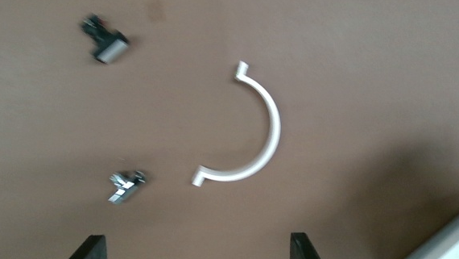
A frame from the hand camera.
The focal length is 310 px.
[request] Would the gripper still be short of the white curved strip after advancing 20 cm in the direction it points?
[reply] Yes.
